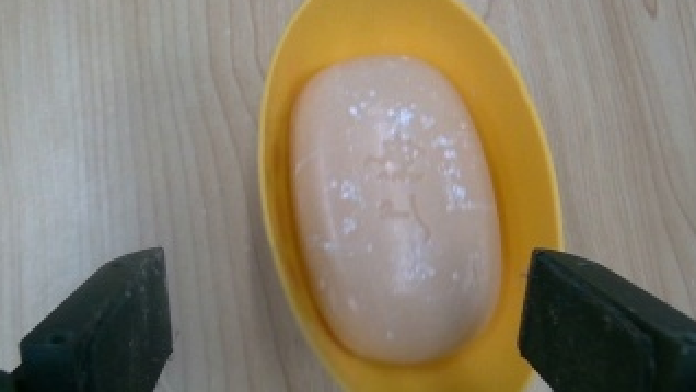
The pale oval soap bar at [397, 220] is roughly 5.5 centimetres across.
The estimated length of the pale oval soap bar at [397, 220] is 8.9 centimetres.
